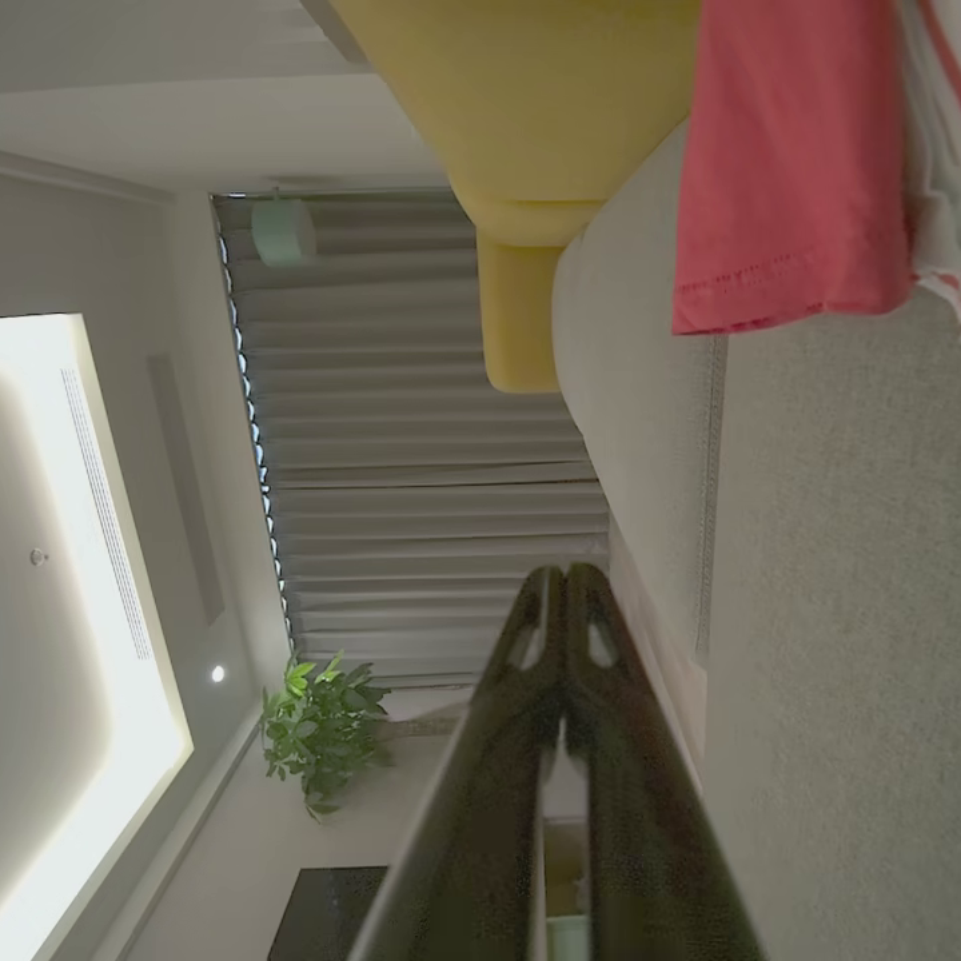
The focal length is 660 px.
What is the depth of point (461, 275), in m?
3.45
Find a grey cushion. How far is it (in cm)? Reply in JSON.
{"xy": [638, 375], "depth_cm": 72.4}
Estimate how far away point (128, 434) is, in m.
3.00
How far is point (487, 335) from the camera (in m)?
2.81
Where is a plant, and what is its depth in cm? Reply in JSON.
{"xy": [323, 716], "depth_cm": 336.9}
